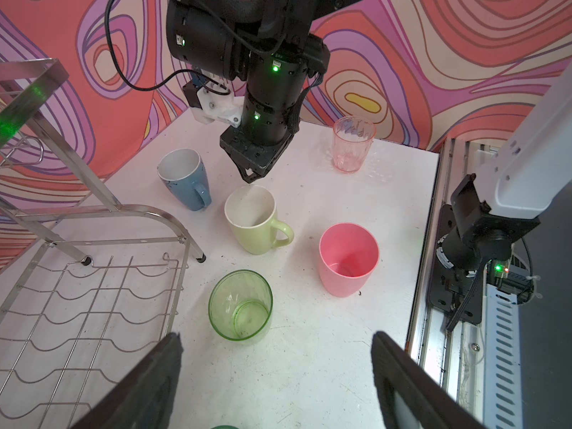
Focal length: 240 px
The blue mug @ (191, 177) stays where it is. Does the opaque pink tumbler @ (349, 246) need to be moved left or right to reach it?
left

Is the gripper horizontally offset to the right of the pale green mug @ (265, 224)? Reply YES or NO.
YES

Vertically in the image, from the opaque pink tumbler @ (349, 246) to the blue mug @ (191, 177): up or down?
up

